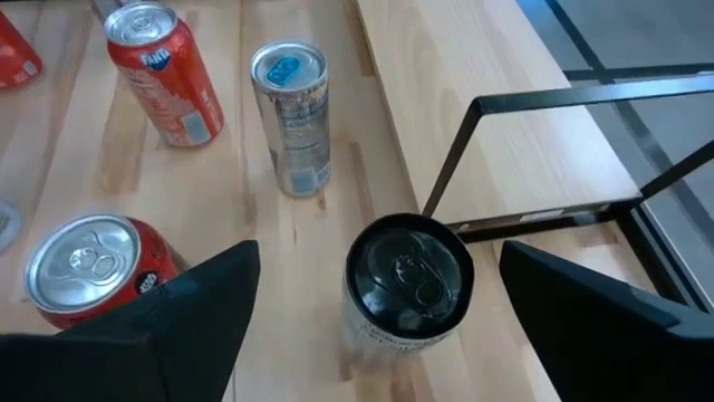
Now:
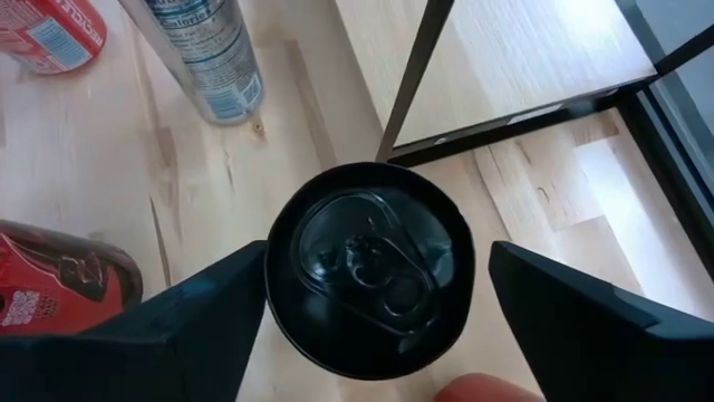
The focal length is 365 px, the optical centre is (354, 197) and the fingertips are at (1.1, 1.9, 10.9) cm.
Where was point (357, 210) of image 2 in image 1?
[404, 241]
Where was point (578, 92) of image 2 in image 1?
[576, 202]
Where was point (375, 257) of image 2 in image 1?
[412, 268]
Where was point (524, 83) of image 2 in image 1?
[532, 190]
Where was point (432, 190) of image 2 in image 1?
[452, 237]
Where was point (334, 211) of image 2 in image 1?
[390, 239]
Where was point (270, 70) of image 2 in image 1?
[336, 161]
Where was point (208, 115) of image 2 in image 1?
[286, 188]
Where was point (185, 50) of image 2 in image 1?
[291, 141]
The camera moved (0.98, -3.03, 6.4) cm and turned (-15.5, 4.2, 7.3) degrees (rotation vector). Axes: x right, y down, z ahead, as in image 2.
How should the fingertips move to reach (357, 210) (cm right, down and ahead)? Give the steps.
In image 1: (404, 241)
Lens distortion: small
Without the rotation = (404, 241) rotated by (15.5, -4.2, -7.3) degrees = (376, 137)
Parallax in y = 137 - 210 = -73 px
Pixels from centre = 137 - 197 = -60 px
Depth = (focal length × move down - pixels from centre × move ahead) / parallax = (365 × (-3.03) - (-60) × 6.4) / (-73) = (-1105.95 - (-384)) / (-73) = -721.95 / (-73) = 9.9 cm
Right of the camera = (x - centre x) × depth / focal length = (357 - 354) × 9.9 / 365 = 0.1 cm
Down from the camera = (y - centre y) × depth / focal length = (210 - 197) × 9.9 / 365 = 0.4 cm
Offset = (right, down, depth) - fingertips = (0.1, 0.4, 9.9) - (1.1, 1.9, 10.9) = (-1.0, -1.5, -1.0) cm
Between the fingers? maybe
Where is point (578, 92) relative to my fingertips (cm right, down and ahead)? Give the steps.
In image 1: (576, 202)
Lens distortion: small
Without the rotation = (576, 202) rotated by (15.5, -4.2, -7.3) degrees = (542, 76)
Parallax in x = 542 - 578 = -36 px
Pixels from centre = 542 - 354 = 188 px
Depth = (focal length × move right - pixels from centre × move ahead) / parallax = (365 × 0.98 - 188 × 6.4) / (-36) = (357.7 - 1203.2) / (-36) = -845.5 / (-36) = 23.5 cm
Right of the camera ≈ 14.7 cm
Down from the camera ≈ -6.9 cm
Offset = (right, down, depth) - fingertips = (14.7, -6.9, 23.5) - (1.1, 1.9, 10.9) = (13.6, -8.8, 12.6) cm
Between the fingers? no
